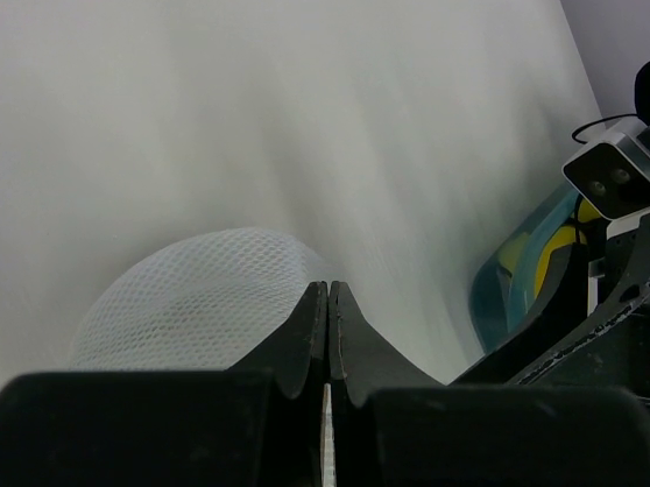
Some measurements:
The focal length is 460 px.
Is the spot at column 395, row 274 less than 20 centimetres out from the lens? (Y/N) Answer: N.
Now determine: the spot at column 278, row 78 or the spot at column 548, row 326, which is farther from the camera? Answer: spot at column 278, row 78
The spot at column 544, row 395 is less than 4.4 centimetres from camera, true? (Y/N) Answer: Y.
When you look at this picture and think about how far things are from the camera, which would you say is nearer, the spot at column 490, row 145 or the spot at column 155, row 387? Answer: spot at column 155, row 387
